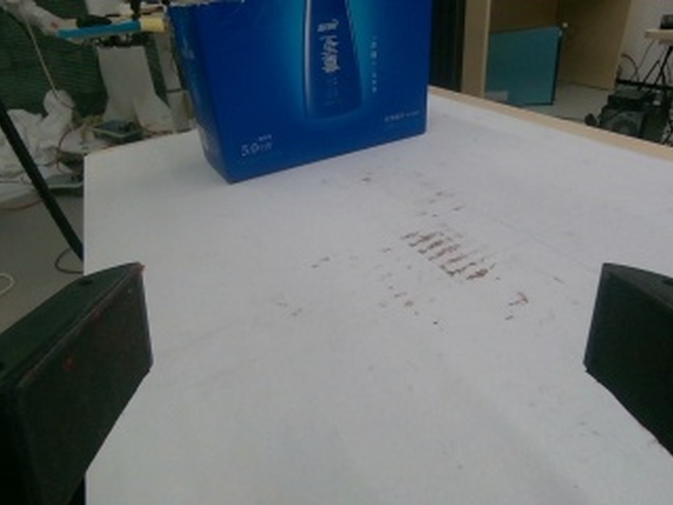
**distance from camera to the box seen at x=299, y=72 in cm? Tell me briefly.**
47.7 centimeters from the camera.

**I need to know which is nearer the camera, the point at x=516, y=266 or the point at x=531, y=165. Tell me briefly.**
The point at x=516, y=266, by the look of it.

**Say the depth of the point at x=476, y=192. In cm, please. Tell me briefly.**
42.2 centimeters or so.

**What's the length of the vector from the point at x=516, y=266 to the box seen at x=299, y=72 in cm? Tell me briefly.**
Roughly 30.1 centimeters in a straight line.

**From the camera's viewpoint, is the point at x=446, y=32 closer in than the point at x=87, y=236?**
No.

